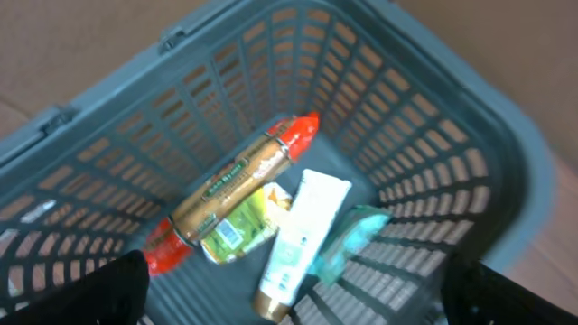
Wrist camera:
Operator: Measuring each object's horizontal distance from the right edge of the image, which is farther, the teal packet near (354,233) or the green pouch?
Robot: the green pouch
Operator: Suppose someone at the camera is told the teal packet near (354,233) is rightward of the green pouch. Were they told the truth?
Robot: yes
